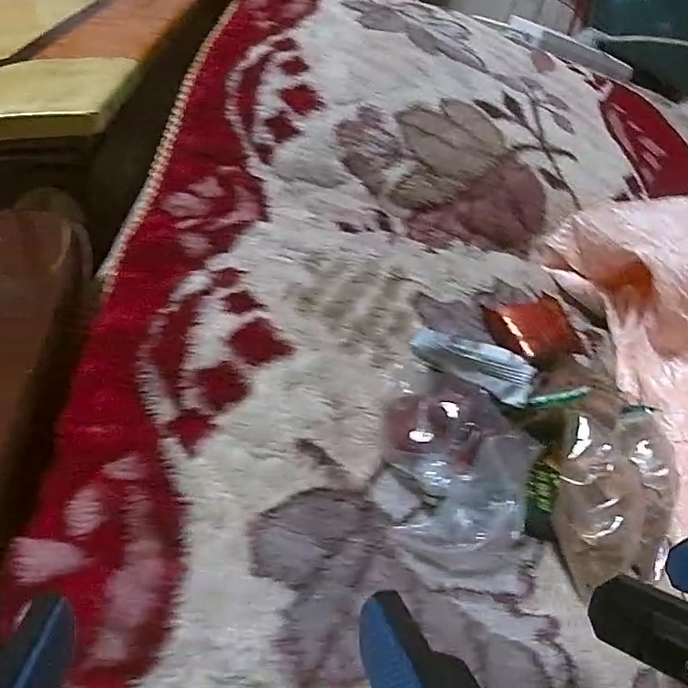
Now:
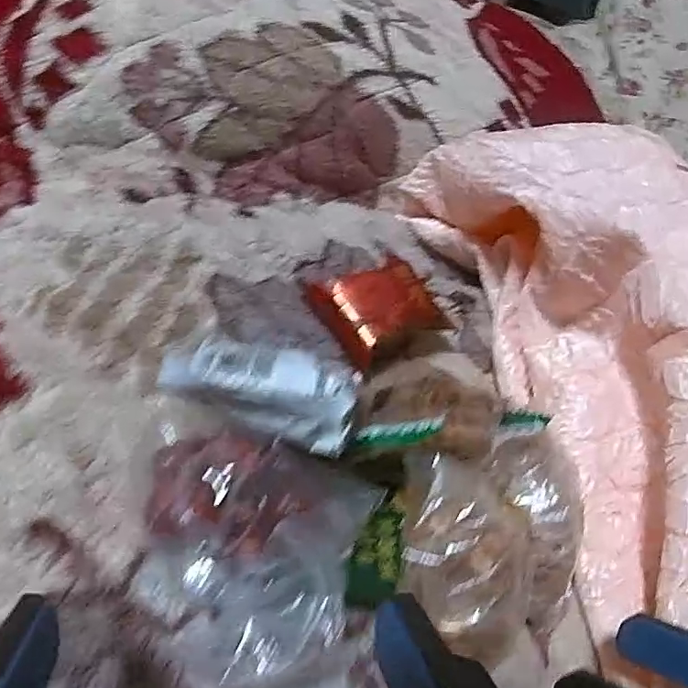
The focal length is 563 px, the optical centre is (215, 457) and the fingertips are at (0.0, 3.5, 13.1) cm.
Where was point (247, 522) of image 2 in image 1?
[462, 445]
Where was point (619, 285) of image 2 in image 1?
out of view
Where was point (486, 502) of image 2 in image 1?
[614, 450]
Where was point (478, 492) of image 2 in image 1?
[609, 441]
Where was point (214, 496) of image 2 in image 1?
[448, 418]
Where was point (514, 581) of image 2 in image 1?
[631, 512]
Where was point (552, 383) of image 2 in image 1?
[659, 400]
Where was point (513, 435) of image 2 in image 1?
[631, 421]
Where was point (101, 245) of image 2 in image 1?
[332, 259]
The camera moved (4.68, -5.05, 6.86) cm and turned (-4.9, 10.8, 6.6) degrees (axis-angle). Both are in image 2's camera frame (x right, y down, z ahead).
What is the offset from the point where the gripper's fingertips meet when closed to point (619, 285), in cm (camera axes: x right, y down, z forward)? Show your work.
Same point in image 1: out of view, so can't triangulate
Depth by eye: about 19.7 cm
Right of the camera: about 18.2 cm
Down from the camera: about -7.8 cm
From the fingertips = (right, down, depth) - fingertips = (18.2, -7.8, 19.7) - (0.0, 3.5, 13.1) = (18.2, -11.3, 6.6) cm
Between the fingers? no
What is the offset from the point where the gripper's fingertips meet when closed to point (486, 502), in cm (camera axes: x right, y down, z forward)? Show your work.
Same point in image 1: (614, 450)
Lens distortion: too large to triangulate
Depth by eye: about 15.3 cm
Right of the camera: about 8.0 cm
Down from the camera: about 1.3 cm
From the fingertips = (right, down, depth) - fingertips = (8.0, 1.3, 15.3) - (0.0, 3.5, 13.1) = (8.0, -2.2, 2.2) cm
Between the fingers? no
